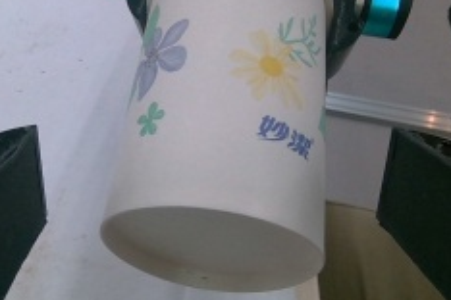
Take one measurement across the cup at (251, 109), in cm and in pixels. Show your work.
Real span ≈ 5.3 cm
Endpoints: (128, 105), (322, 112)
Span in the image = √((322 − 128)² + (112 − 105)²) = 194 px
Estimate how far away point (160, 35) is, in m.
0.122
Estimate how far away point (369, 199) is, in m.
1.077
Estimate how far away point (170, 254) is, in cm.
11.2
